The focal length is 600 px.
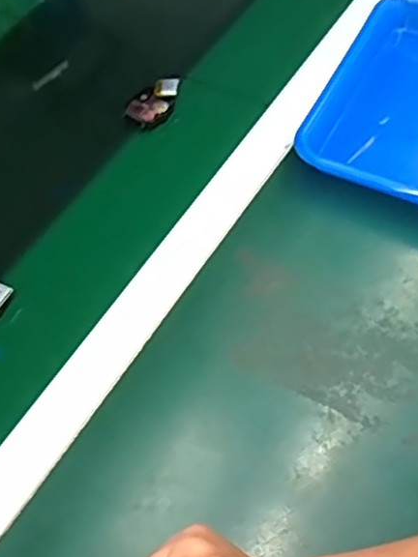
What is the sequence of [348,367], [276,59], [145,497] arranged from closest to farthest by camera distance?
[145,497], [348,367], [276,59]

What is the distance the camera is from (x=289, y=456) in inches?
15.50

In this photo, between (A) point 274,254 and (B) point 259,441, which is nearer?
(B) point 259,441

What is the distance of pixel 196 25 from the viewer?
8.678 ft

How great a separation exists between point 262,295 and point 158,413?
12.4 cm

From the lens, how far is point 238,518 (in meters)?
0.372

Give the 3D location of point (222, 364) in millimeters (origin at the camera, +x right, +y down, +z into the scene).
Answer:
(9, 63, 432)

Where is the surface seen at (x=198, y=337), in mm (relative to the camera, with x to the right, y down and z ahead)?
(-8, 45, 446)

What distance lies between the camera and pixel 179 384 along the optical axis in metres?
0.426

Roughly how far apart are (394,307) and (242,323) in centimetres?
11.5

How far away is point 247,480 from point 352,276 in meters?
0.186

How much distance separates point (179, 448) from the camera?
0.400 meters

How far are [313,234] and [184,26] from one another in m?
2.346

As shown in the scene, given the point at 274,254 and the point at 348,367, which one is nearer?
the point at 348,367

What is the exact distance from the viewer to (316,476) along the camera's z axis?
0.386 meters

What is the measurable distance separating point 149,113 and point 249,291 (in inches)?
8.37

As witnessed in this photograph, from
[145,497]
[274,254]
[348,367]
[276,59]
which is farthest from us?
[276,59]

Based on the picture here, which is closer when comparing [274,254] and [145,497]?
[145,497]

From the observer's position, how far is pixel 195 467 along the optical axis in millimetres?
392

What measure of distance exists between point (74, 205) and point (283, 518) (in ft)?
1.164

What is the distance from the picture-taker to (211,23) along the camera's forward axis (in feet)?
8.638

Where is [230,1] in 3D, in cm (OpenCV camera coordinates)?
(7.8, -105.3, 256.5)

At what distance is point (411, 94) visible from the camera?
25.64 inches
